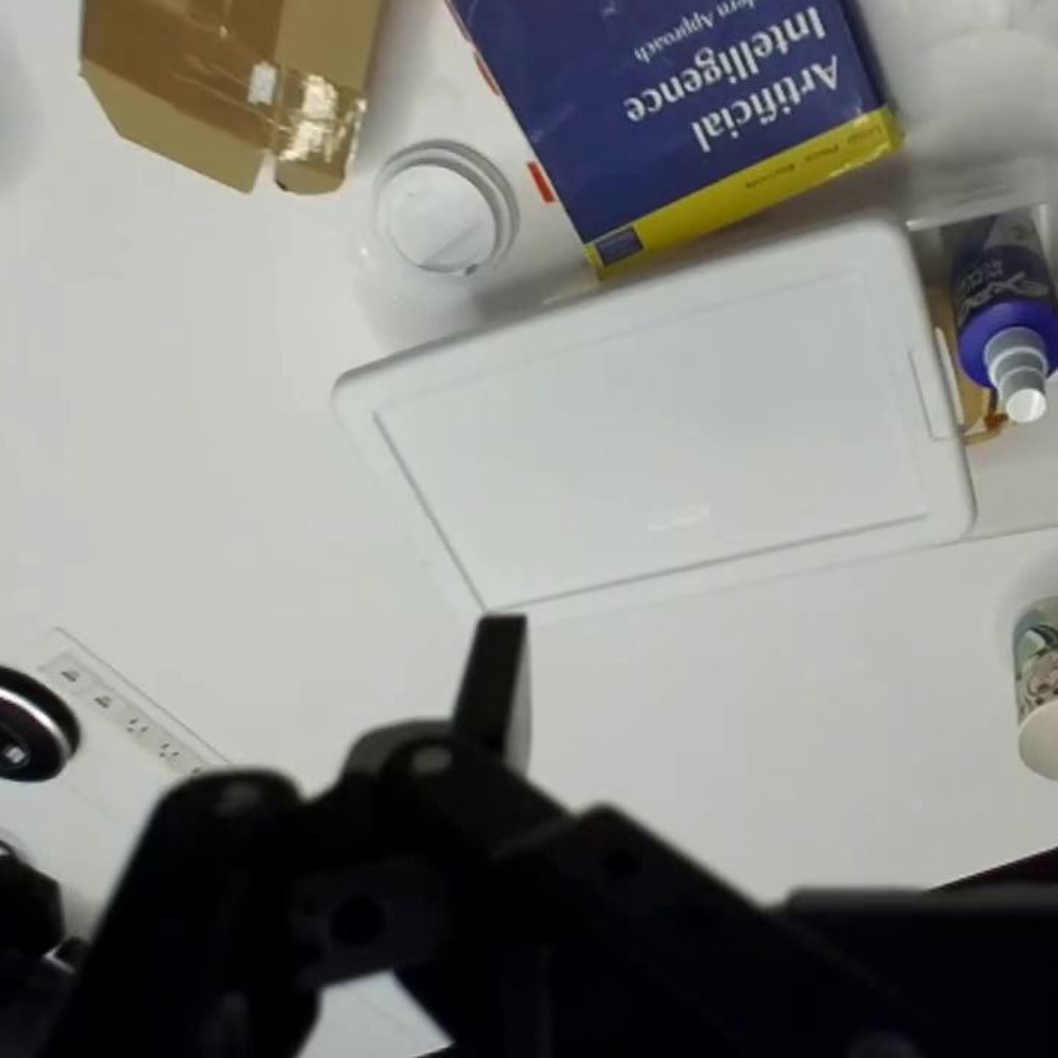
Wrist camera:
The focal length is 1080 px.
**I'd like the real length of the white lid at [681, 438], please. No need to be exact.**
about 317 mm

